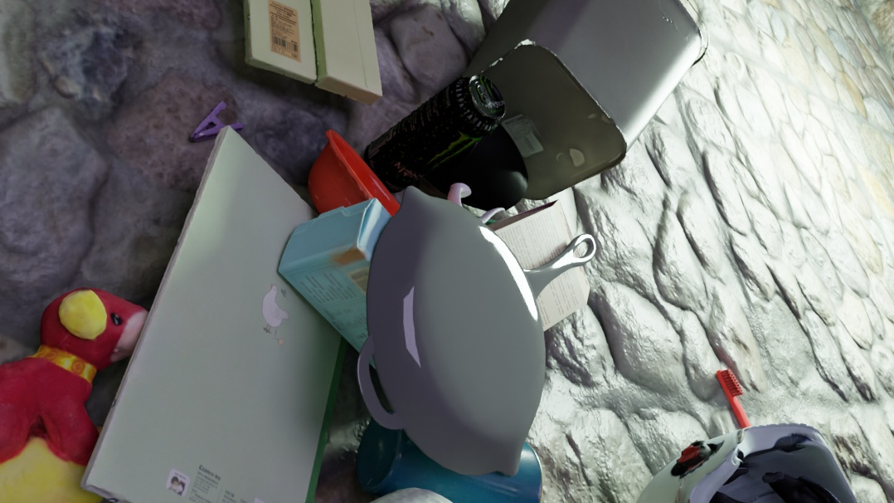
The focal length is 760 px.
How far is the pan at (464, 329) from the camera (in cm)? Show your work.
Edge pixels: (468, 186), (380, 426)
True size ~ 19.5 cm
Size in pixels = sqrt((468 - 380)**2 + (426 - 186)**2) = 256 px
Depth = focal length * true size / size in pixels = 760 * 19.5 / 256 = 57.9 cm
